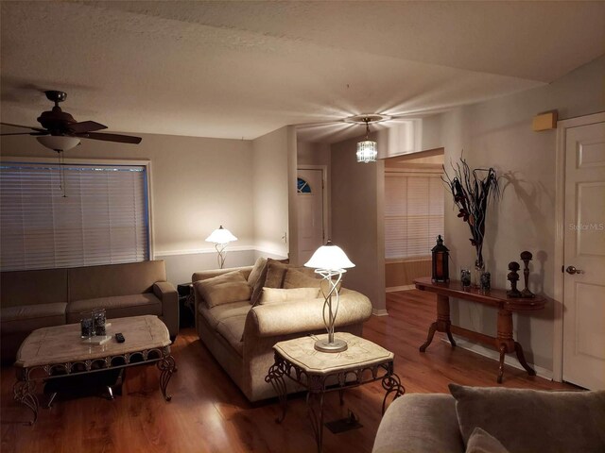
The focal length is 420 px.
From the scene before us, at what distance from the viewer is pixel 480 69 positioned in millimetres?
3127

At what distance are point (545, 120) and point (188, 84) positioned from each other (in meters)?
2.98

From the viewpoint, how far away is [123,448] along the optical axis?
2639 millimetres

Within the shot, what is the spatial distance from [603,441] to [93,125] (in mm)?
3491

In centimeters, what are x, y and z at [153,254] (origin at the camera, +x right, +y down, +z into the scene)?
(-203, 38, 573)

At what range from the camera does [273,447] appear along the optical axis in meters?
2.62

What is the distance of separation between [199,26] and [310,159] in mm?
4219

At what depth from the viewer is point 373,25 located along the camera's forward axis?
2.33 m

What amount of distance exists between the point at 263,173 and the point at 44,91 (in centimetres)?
292

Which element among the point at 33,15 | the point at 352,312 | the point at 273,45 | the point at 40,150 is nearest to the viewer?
the point at 33,15

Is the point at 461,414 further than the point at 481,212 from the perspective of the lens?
No

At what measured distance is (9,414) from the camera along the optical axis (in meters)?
3.12

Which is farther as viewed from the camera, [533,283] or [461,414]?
[533,283]

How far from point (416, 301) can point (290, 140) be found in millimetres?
3343

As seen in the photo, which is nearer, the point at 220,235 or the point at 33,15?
the point at 33,15

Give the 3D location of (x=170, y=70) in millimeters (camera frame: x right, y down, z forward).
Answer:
(-963, -1142, 3064)

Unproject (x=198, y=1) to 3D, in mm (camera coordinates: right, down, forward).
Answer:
(-503, -1086, 2021)

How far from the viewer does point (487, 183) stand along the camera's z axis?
13.3 ft

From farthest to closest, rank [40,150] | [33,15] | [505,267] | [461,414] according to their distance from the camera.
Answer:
[40,150]
[505,267]
[33,15]
[461,414]

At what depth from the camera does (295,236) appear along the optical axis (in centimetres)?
514

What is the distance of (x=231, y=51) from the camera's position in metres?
2.73

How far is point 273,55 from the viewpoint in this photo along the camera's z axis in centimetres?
280

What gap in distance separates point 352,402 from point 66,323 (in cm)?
302
